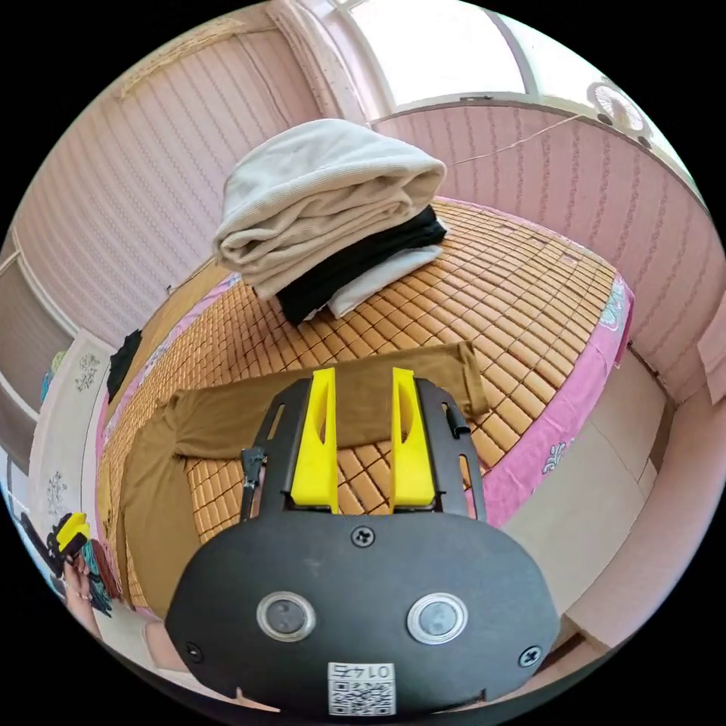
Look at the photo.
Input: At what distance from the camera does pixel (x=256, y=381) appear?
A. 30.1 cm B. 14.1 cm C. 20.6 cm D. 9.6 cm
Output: A.
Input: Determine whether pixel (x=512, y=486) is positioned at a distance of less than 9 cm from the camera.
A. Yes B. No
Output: B.
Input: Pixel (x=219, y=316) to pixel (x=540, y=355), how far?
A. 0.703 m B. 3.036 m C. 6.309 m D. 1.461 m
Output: A.
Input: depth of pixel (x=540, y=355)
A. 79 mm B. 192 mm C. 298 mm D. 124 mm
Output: B.
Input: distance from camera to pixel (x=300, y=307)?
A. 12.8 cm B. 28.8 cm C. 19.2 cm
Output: B.
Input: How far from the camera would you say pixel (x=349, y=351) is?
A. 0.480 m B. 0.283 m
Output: B.
